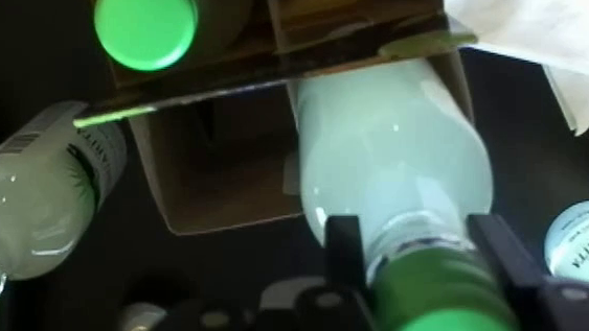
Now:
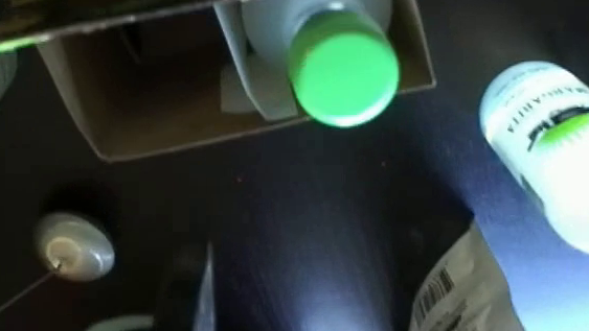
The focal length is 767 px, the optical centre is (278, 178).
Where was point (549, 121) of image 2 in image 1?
out of view
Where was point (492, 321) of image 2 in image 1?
out of view
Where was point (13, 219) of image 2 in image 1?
[96, 305]
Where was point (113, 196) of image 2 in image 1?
[192, 292]
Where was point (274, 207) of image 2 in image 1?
hidden
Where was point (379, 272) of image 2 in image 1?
out of view
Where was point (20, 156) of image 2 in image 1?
[112, 246]
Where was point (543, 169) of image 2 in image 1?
out of view
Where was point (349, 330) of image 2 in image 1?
out of view
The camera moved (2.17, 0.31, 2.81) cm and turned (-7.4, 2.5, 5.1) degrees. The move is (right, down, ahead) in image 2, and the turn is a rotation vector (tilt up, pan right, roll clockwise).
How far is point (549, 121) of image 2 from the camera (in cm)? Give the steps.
In image 1: out of view, so can't triangulate
Depth ≈ 30.3 cm
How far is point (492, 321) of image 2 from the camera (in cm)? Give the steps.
In image 1: out of view, so can't triangulate
Depth ≈ 33.2 cm
